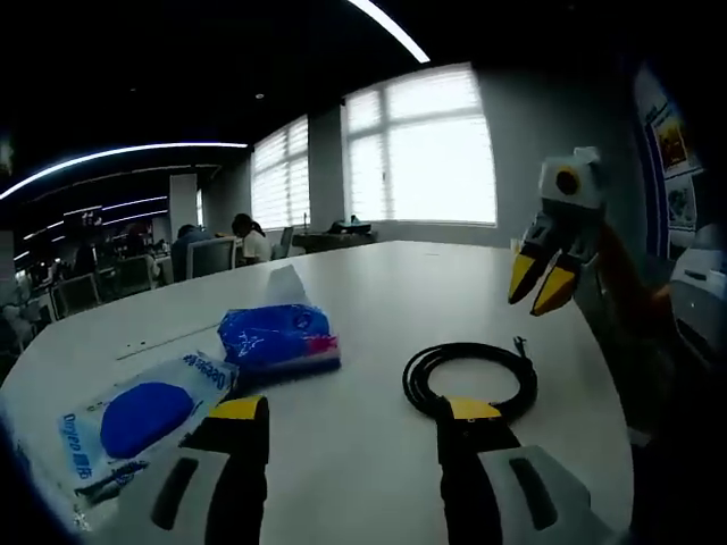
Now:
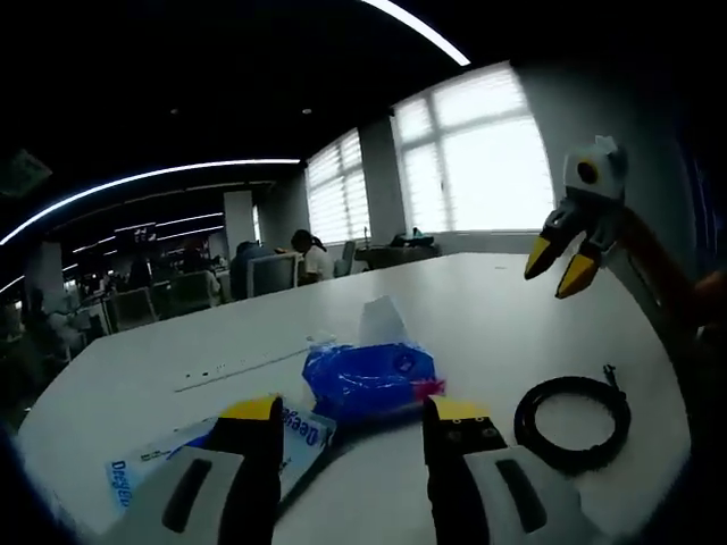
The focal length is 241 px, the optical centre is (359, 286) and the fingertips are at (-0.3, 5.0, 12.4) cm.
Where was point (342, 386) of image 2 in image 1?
[246, 338]
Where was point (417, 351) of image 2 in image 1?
[314, 312]
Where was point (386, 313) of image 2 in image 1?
[289, 280]
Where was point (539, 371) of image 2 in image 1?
[442, 339]
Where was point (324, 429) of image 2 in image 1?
[229, 373]
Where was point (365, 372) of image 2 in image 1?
[265, 328]
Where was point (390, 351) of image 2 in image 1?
[289, 311]
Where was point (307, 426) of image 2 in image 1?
[217, 372]
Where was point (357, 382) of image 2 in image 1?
[258, 335]
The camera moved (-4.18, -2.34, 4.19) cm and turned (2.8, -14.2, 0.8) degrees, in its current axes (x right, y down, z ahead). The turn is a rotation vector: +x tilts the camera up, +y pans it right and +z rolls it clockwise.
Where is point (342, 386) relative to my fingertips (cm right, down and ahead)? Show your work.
Match in image 1: (246, 338)
Lens distortion: small
Corrected for the turn = (246, 338) rotated by (-2.8, 14.2, -0.8) degrees = (312, 347)
Parallax in y = 347 - 386 = -39 px
Pixels from centre = 347 - 286 = 61 px
Depth = (focal length · move down - pixels from centre · move ahead) / parallax = (241 · (-2.34) - 61 · 4.19) / (-39) = (-563.94 - 255.59) / (-39) = -819.53 / (-39) = 21.0 cm
Right of the camera ≈ -1.5 cm
Down from the camera ≈ 9.3 cm
Offset = (right, down, depth) - fingertips = (-1.5, 9.3, 21.0) - (-0.3, 5.0, 12.4) = (-1.2, 4.3, 8.6) cm
Would closing now pinch that exact spot? no
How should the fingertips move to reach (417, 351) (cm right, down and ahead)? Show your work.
Match in image 1: (314, 312)
Lens distortion: too large to triangulate
Depth by eye ≈ 23.1 cm
Right of the camera ≈ 5.8 cm
Down from the camera ≈ 6.5 cm
Offset = (right, down, depth) - fingertips = (5.8, 6.5, 23.1) - (-0.3, 5.0, 12.4) = (6.1, 1.5, 10.7) cm
Would closing now pinch that exact spot? no
